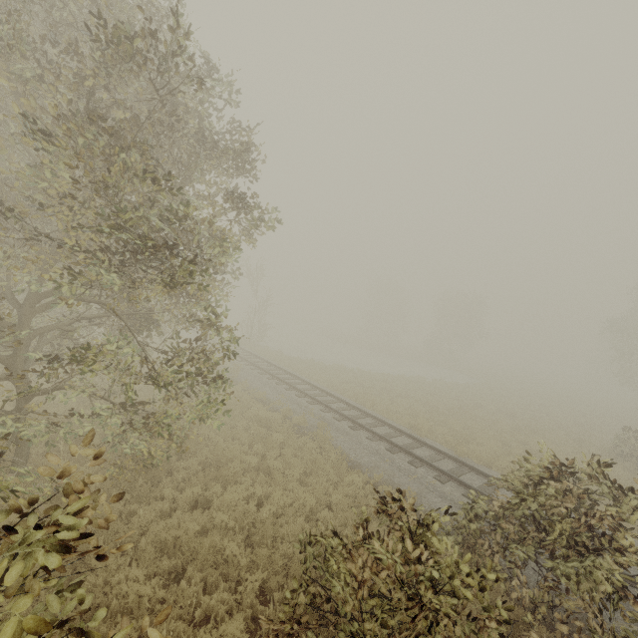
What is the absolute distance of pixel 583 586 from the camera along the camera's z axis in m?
4.79

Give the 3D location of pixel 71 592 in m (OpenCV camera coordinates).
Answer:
(-2.50, 2.76, 3.22)

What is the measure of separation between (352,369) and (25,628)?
25865mm

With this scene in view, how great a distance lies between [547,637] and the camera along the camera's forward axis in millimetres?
6090

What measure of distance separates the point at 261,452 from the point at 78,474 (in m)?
8.21

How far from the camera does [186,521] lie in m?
7.03

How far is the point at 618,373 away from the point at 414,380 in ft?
73.8

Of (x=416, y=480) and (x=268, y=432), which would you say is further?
(x=268, y=432)

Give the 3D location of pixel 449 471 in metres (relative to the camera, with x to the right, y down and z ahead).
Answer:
(4.54, 5.30, 11.12)

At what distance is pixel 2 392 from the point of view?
34.3 feet

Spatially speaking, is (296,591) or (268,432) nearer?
(296,591)

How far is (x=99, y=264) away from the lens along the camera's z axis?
15.7 feet

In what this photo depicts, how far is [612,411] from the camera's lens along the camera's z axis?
33094 millimetres

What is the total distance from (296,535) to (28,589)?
5.95 meters

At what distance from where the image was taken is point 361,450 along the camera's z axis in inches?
469

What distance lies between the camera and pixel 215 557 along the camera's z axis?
19.9 ft

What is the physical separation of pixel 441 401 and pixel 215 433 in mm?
17475

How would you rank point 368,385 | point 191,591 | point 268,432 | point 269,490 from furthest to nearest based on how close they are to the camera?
point 368,385, point 268,432, point 269,490, point 191,591

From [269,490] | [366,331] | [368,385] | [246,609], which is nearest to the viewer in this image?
[246,609]

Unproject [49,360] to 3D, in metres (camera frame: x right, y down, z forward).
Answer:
(-4.52, 0.69, 5.34)

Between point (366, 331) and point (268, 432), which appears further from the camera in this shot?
point (366, 331)

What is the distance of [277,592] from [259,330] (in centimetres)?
2463
